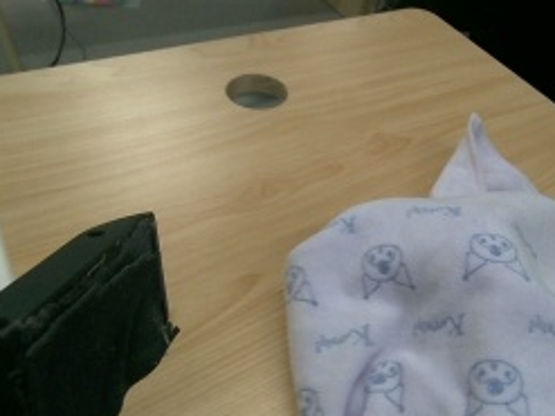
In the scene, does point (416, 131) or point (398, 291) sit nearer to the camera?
point (398, 291)

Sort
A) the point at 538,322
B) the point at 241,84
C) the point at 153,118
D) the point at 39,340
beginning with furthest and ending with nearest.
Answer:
1. the point at 241,84
2. the point at 153,118
3. the point at 538,322
4. the point at 39,340

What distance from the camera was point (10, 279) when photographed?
0.180m

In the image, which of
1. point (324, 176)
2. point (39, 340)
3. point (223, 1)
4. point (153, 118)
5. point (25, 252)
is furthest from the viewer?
point (223, 1)

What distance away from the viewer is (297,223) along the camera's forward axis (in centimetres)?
31.1

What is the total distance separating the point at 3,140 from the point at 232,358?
0.726ft

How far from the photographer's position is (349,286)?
0.772 feet

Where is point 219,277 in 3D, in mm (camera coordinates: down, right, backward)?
(39, -31, -282)

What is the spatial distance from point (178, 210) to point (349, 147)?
0.134 m

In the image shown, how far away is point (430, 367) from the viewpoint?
198mm

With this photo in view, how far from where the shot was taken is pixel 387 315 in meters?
0.224

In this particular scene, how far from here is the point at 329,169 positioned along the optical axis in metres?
0.348

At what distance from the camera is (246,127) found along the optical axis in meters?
0.377

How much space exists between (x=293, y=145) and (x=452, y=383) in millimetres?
220

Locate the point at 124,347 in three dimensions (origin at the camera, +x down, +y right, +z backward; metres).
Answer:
(0.022, -0.023, -0.079)

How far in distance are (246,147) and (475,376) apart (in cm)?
23.3

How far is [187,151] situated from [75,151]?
0.071 meters

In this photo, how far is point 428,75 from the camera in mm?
446

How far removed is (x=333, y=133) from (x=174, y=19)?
170.2 cm

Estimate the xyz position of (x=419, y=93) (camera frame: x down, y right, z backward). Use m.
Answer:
(-0.102, 0.126, -0.423)

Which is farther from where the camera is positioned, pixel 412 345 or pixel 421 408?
pixel 412 345

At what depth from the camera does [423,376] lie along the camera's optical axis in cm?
19.7
